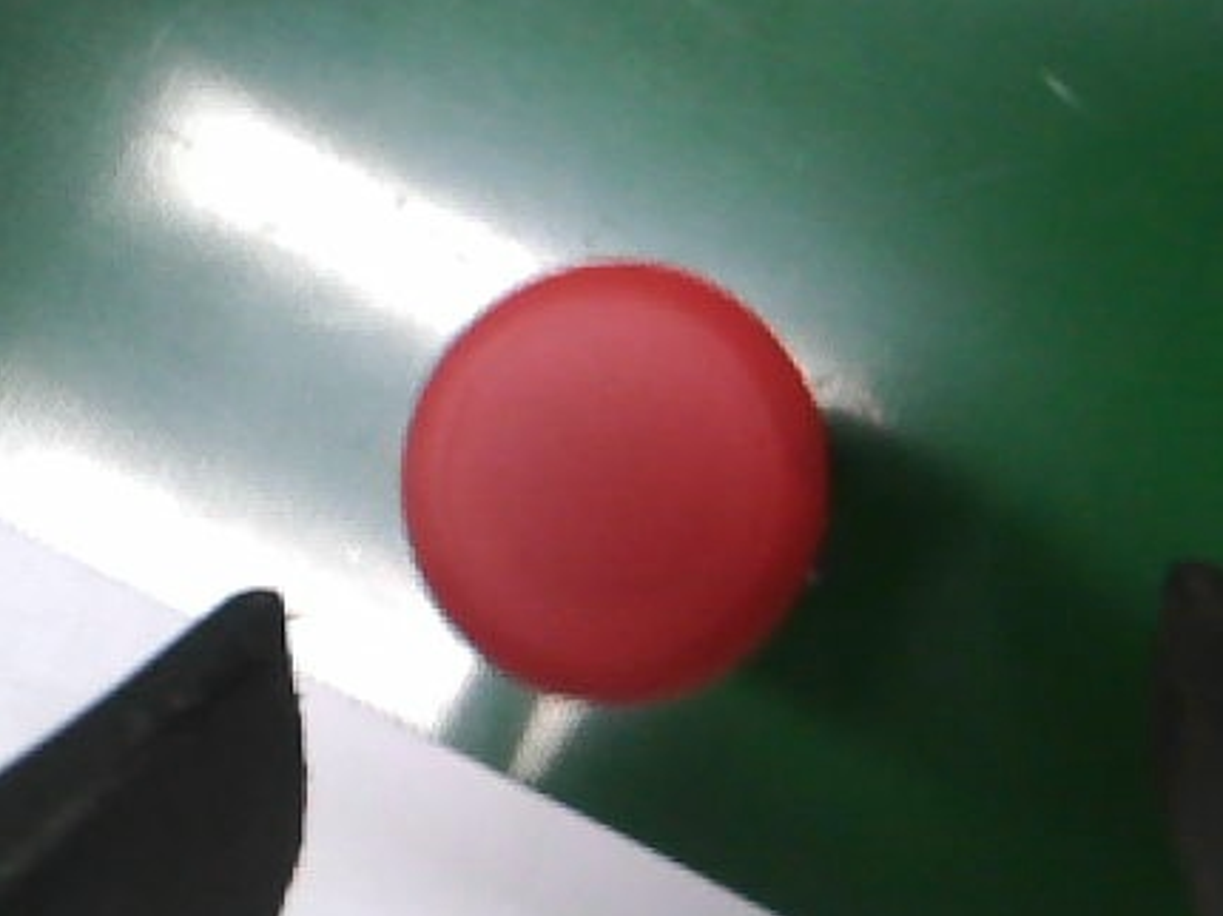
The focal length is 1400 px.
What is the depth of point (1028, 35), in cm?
20.3
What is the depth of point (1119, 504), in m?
0.196
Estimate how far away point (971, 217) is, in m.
0.200
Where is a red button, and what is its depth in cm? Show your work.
Position in the image: (615, 456)
Edge pixels: (467, 633), (770, 330)
Span in pixels = sqrt((770 - 467)^2 + (633 - 330)^2) = 429 px
Real span ≈ 3.2 cm
Distance = focal length * real span / span in pixels = 1400 * 3.2 / 429 = 10.4 cm
